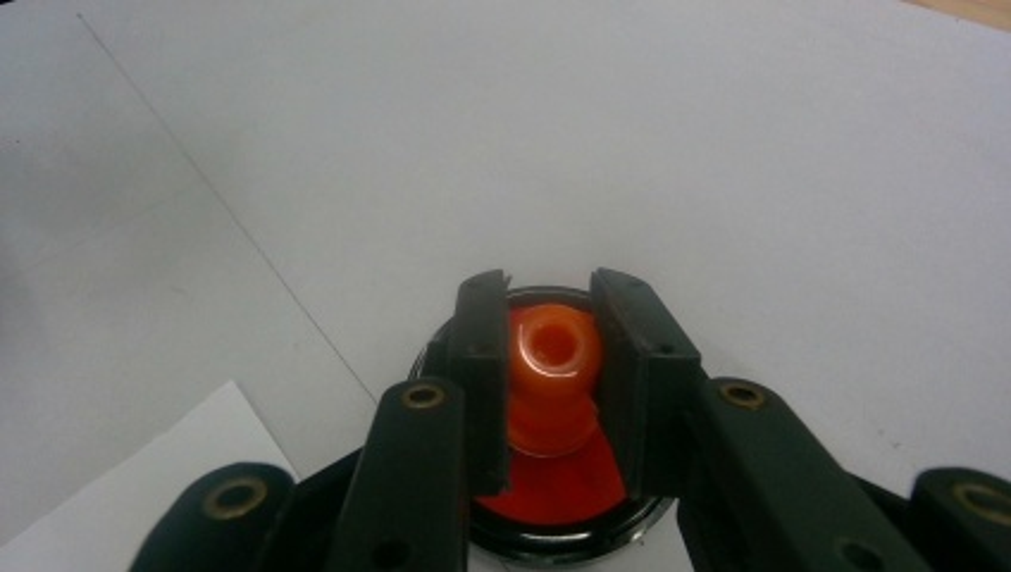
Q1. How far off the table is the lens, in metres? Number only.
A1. 0.128

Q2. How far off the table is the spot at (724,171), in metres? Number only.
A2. 0.000

